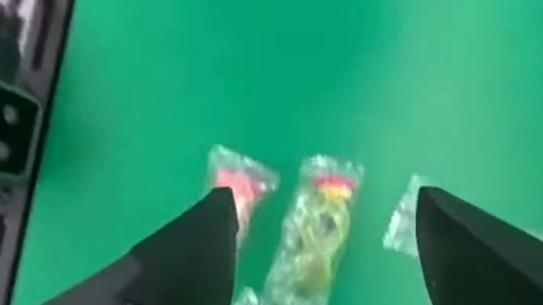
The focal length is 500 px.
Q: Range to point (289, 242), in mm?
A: 244
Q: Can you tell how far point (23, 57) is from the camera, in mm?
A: 278
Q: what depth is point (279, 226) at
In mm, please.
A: 251
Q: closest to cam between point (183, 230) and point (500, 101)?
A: point (183, 230)
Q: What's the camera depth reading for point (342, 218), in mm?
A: 246
